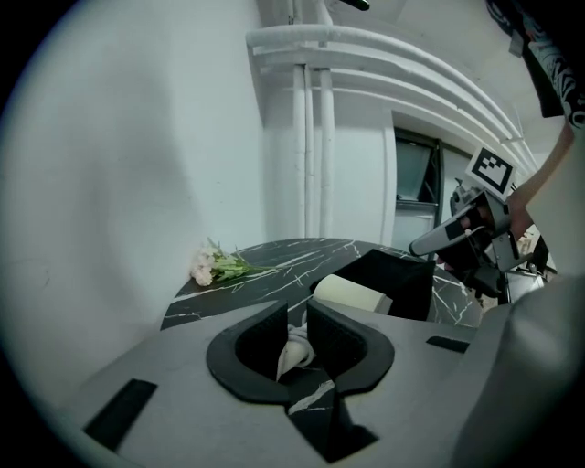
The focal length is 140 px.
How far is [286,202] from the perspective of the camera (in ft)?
3.509

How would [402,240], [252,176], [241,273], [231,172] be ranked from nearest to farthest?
[241,273]
[231,172]
[252,176]
[402,240]

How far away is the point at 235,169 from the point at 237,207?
0.188 m

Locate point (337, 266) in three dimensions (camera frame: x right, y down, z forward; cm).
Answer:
(13.6, 10.2, 42.2)

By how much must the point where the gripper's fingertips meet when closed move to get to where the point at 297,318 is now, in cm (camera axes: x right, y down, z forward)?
(-0.3, 10.0, 11.9)

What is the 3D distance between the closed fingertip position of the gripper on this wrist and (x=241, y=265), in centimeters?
32.2

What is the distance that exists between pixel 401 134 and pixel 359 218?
1129mm

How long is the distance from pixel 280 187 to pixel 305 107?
612 millimetres

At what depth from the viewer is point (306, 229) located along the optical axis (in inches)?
36.92

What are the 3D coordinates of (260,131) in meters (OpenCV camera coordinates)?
(-0.264, -0.781, 0.887)

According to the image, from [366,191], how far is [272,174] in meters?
0.759

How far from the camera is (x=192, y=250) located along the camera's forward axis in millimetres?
350

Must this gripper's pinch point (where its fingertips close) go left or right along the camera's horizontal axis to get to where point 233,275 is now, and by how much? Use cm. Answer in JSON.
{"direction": "left", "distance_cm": 18.0}

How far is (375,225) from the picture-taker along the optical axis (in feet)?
3.555

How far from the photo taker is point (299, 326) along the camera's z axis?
0.209 metres

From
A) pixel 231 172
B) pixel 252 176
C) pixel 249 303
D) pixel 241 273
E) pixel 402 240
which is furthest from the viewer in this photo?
pixel 402 240

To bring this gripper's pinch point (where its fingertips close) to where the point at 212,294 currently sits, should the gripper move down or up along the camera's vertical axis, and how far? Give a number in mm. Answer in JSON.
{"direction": "down", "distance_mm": 91}

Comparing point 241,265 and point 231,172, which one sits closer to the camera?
point 241,265

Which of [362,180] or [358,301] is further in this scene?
[362,180]

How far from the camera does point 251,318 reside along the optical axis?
3.09 inches

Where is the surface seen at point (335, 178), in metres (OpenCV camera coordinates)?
(0.314, -0.428, 0.996)

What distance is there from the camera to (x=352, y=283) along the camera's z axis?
216mm

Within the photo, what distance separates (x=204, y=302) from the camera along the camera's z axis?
258mm

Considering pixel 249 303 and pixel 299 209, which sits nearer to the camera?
pixel 249 303

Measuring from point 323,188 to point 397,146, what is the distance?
3.803 ft

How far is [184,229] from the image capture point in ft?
1.054

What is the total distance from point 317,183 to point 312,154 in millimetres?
189
